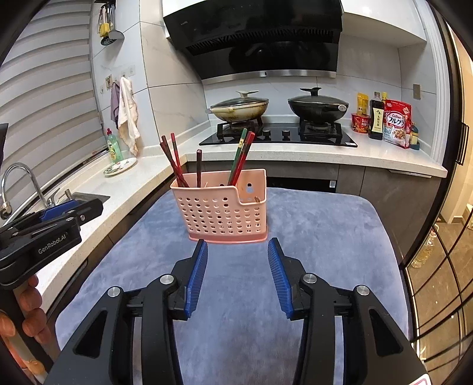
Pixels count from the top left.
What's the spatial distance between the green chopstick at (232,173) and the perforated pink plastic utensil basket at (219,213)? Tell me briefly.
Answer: Roughly 8.2 centimetres in a straight line.
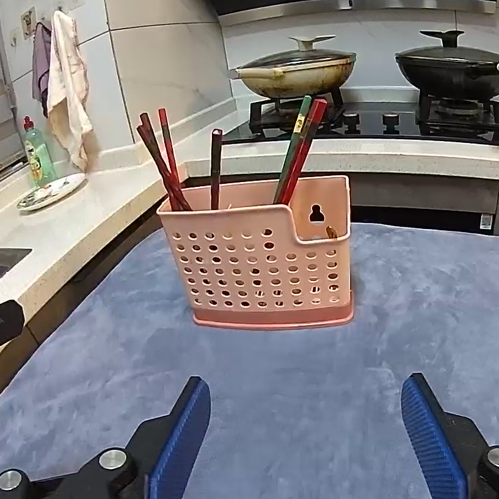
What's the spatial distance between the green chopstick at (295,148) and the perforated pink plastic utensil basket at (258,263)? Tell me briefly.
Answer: Roughly 11.5 centimetres in a straight line.
